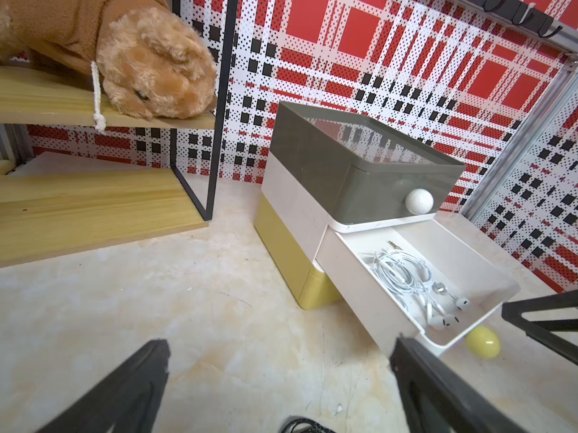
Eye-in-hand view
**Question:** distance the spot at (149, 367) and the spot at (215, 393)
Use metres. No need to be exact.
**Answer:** Roughly 0.20 m in a straight line.

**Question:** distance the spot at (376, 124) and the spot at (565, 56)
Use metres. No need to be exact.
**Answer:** Roughly 0.59 m in a straight line.

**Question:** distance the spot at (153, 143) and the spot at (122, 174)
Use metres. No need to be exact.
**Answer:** Roughly 0.11 m in a straight line.

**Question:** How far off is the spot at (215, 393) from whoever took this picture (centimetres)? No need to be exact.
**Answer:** The spot at (215, 393) sits about 24 cm away.

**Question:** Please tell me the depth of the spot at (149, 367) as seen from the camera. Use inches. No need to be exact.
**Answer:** I'd say 3 in.

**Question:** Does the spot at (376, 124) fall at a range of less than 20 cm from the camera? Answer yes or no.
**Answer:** No.

